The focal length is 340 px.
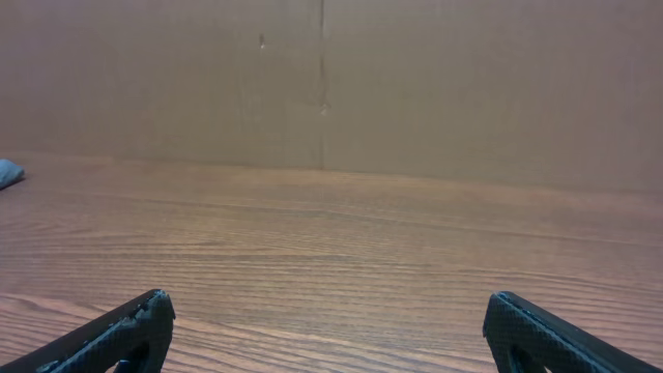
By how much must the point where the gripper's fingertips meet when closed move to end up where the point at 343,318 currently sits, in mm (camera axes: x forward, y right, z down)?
(228, 15, 94)

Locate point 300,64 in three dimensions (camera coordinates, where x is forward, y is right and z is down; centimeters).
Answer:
(55.9, -4.6, -20.0)

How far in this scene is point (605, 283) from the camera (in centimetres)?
36.6

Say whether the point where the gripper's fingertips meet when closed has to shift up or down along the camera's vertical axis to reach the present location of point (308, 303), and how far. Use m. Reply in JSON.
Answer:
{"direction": "down", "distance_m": 0.085}

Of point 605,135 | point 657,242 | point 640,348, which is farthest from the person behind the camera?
point 605,135

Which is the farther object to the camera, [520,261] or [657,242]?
[657,242]

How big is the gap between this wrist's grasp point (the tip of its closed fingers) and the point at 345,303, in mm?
260

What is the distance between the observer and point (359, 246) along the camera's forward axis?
427mm

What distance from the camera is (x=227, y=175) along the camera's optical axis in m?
0.617

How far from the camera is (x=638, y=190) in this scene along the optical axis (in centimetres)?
56.6

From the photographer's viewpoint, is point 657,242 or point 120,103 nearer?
point 657,242

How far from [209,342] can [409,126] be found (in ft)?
1.455

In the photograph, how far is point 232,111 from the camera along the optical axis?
61.3 centimetres

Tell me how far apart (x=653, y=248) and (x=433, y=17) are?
42.6 centimetres

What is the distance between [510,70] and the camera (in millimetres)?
518

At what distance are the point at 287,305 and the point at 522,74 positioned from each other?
48.6cm

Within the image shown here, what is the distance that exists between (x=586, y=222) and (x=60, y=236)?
726mm

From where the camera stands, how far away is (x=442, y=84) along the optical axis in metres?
0.541

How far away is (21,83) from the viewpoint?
65.2 cm

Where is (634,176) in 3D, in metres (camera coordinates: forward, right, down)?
(0.558, 0.513, -0.014)

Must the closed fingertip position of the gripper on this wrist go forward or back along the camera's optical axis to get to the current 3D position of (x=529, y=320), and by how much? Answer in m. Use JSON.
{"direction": "back", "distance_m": 0.019}

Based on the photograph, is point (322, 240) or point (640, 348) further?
point (322, 240)

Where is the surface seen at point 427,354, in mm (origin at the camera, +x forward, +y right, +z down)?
(287, 85, 146)

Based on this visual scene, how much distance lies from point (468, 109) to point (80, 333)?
581 mm

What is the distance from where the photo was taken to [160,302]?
88 millimetres

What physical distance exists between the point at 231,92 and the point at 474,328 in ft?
1.694

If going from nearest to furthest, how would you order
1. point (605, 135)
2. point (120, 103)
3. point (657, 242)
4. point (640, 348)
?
point (640, 348) → point (657, 242) → point (605, 135) → point (120, 103)
